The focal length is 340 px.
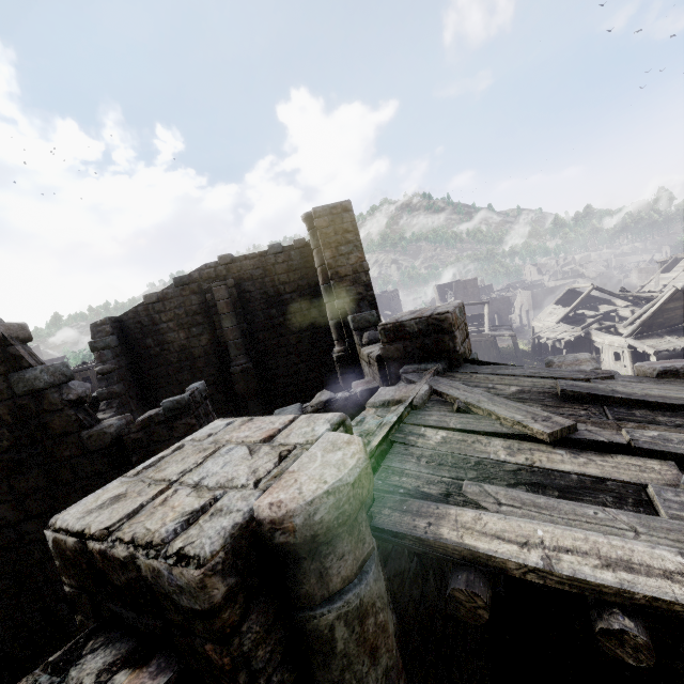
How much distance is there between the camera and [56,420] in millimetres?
6551

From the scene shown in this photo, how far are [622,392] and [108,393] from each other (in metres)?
15.8

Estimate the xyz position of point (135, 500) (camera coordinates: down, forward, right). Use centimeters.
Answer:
(86, 185, -112)

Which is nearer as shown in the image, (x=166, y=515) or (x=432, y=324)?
(x=166, y=515)

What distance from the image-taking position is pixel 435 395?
15.1 ft

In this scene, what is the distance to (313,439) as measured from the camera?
205cm

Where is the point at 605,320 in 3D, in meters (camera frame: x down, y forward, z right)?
(-2.48, 38.66, 29.78)

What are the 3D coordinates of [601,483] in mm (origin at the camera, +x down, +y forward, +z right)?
(1109, 2678, 2029)

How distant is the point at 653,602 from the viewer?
5.57ft

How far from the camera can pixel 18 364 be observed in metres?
6.35

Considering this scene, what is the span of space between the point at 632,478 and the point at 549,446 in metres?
0.61

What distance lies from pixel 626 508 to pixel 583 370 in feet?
10.00

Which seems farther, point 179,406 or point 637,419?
point 179,406

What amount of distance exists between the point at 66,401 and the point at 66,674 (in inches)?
258

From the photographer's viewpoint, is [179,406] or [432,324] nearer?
[432,324]

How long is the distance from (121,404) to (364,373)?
32.8ft

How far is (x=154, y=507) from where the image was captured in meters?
1.73

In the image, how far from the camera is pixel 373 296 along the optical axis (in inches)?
450

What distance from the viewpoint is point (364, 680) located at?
1.66 m

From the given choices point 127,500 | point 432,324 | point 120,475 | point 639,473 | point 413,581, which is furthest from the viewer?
point 120,475

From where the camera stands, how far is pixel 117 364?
14086 mm

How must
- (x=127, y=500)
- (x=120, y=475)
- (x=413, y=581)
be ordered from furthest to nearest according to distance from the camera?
(x=120, y=475), (x=413, y=581), (x=127, y=500)

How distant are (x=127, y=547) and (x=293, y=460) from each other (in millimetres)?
808
